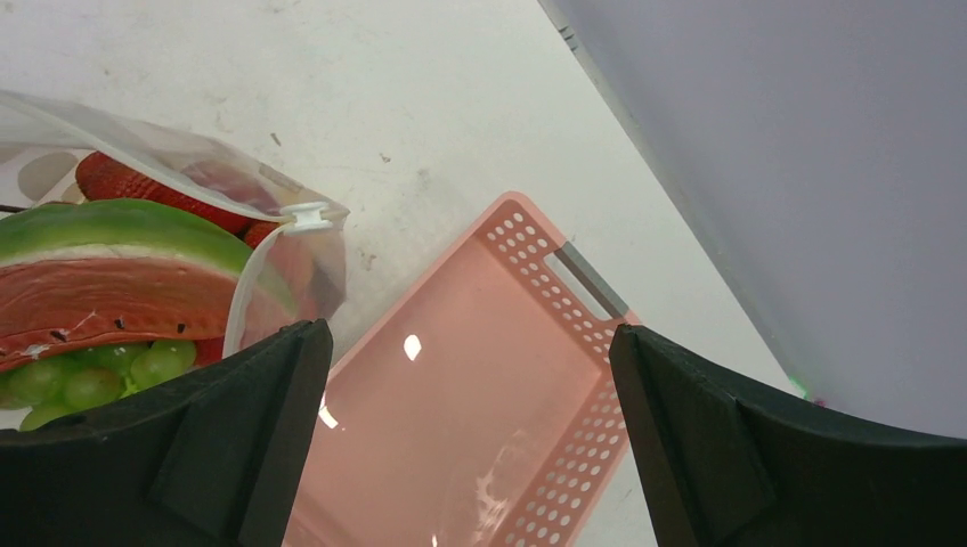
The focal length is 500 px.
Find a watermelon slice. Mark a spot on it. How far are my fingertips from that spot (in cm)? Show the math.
Where the fingertips would meet: pixel (469, 333), depth ≈ 14.9 cm
Watermelon slice: pixel (122, 268), depth ≈ 21.6 cm
Forward = object depth - fingertip depth = 21.6 - 14.9 = 6.7 cm
Right of the fingertips ≈ -15.5 cm
Down from the fingertips ≈ -2.0 cm
Distance = √(forward² + right² + down²) = √(6.7² + (-15.5)² + (-2.0)²) = 17.0 cm
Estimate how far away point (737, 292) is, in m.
0.614
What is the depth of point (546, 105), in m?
0.543
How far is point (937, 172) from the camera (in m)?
0.421
